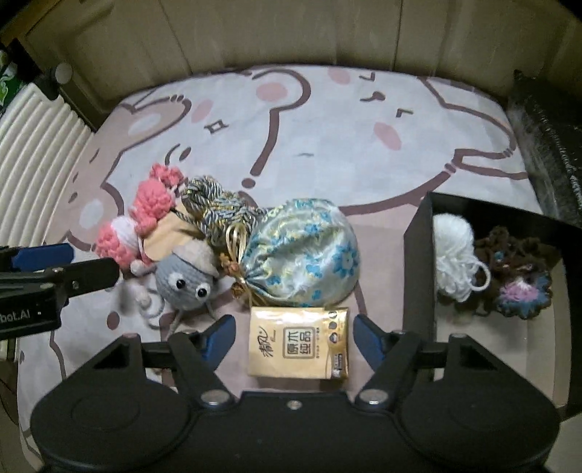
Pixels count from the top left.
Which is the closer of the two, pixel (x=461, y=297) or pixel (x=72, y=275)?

pixel (x=72, y=275)

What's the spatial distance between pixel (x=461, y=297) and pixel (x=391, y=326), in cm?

6.3

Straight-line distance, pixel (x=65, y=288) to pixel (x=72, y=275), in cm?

1.0

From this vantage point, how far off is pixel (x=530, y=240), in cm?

16.2

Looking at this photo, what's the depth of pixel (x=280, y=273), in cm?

20.3

